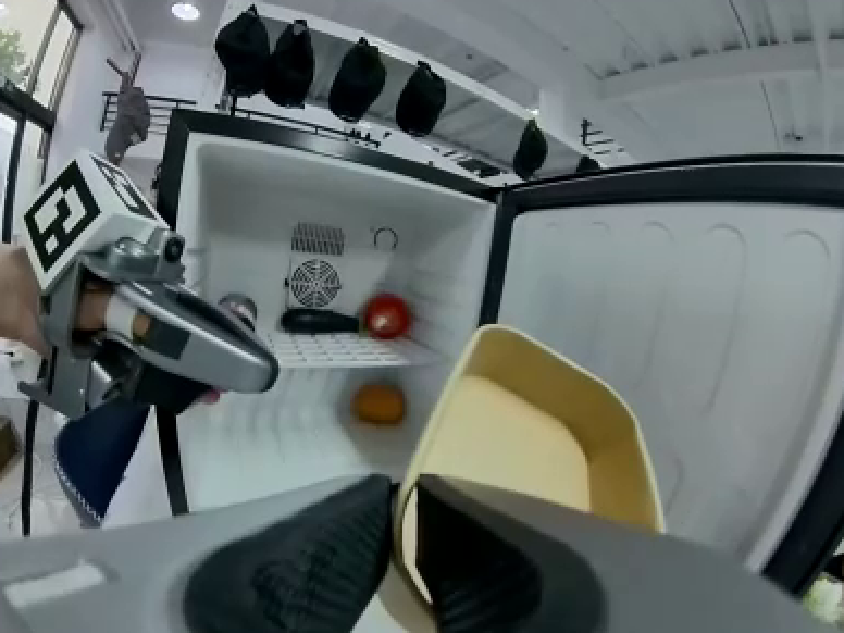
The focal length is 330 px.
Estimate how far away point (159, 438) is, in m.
0.295
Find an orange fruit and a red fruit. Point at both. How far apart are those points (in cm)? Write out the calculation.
Orange fruit: pixel (379, 403), depth: about 60.4 cm
Red fruit: pixel (383, 314), depth: about 56.2 cm
Difference in the image plane: about 16.9 cm
Depth difference = 60.4 - 56.2 = 4.2 cm
Distance = sqrt(difference in the image plane^2 + depth difference^2) = sqrt(16.9^2 + 4.2^2) = 17.4 cm
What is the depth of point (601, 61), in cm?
201.9
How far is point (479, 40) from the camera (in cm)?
176.8
